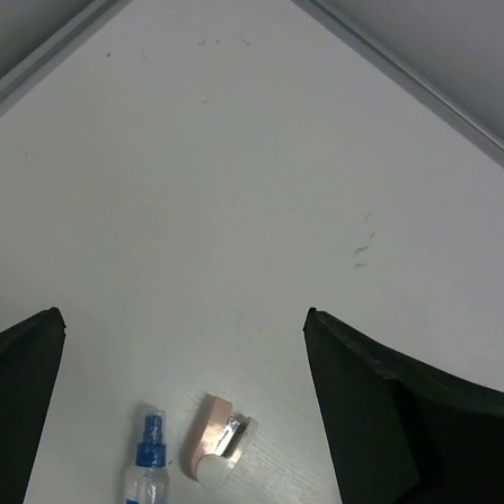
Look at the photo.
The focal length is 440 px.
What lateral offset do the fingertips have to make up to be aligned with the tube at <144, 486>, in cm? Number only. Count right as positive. -3.6
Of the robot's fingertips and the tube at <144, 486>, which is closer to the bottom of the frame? the tube at <144, 486>
